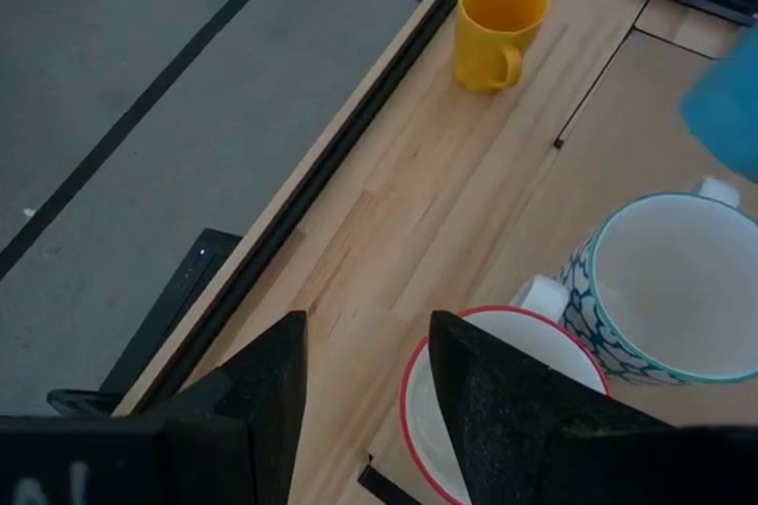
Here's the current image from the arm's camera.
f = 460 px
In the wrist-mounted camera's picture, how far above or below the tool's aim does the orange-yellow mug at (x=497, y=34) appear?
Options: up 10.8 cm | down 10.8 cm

up 10.8 cm

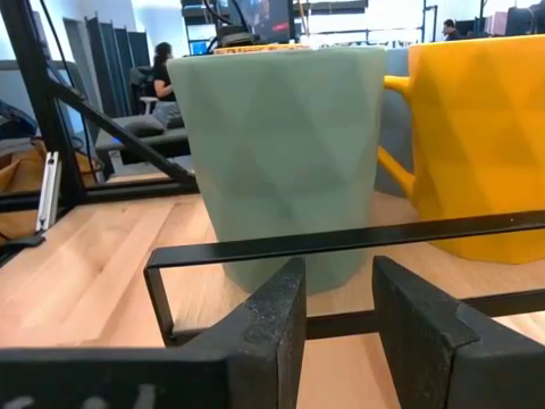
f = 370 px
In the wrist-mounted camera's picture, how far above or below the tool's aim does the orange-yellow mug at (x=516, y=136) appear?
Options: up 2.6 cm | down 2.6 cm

up 2.6 cm

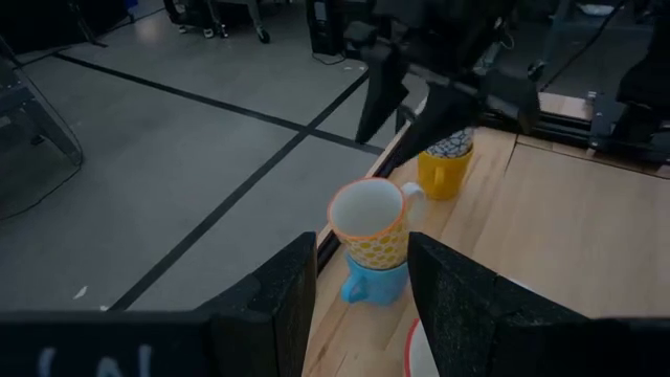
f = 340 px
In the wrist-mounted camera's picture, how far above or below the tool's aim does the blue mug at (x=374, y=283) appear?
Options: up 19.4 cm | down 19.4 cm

down 19.4 cm

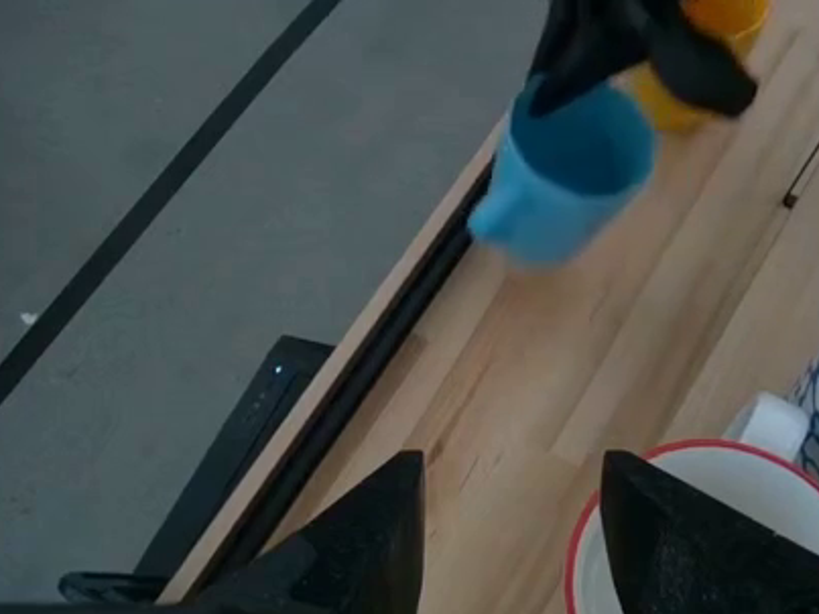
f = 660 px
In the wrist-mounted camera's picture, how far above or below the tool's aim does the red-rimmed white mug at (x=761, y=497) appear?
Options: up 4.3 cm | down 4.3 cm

down 4.3 cm

